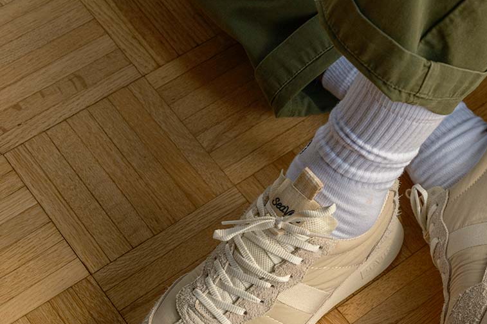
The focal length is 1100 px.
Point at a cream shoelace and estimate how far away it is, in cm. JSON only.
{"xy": [246, 262], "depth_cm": 94.8}
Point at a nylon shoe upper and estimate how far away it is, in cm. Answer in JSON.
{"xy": [480, 232], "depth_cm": 99.2}
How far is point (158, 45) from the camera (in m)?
1.171
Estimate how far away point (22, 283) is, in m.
1.044
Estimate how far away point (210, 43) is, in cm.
117.4
